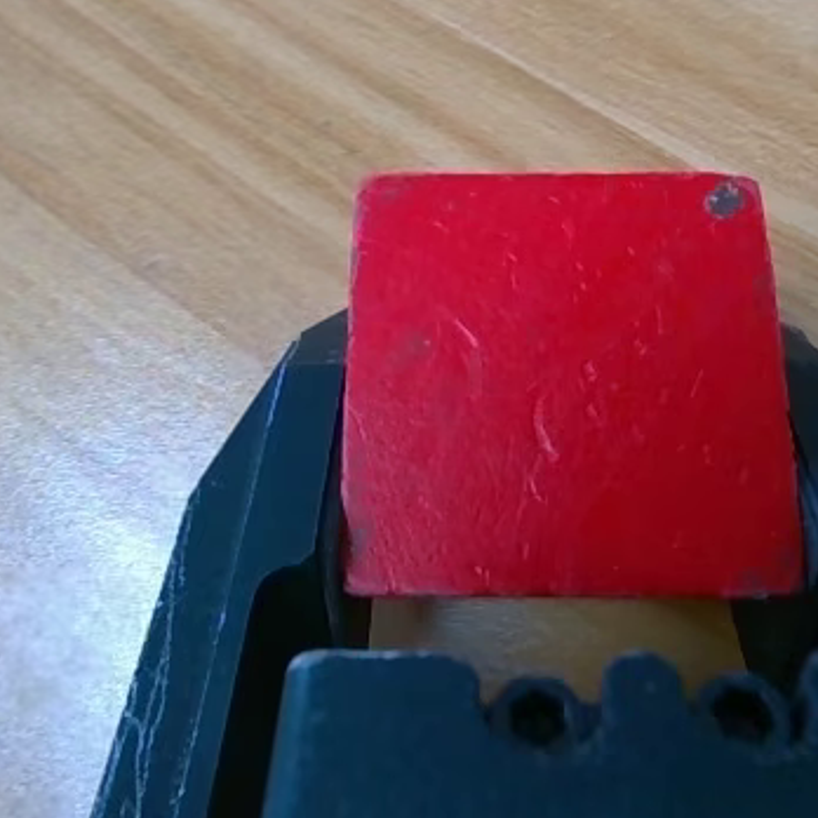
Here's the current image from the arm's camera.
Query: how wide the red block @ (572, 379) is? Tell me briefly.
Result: Measured across, the red block @ (572, 379) comes to 1.7 inches.
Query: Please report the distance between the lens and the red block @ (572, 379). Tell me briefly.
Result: The red block @ (572, 379) is at a depth of 3.5 inches.
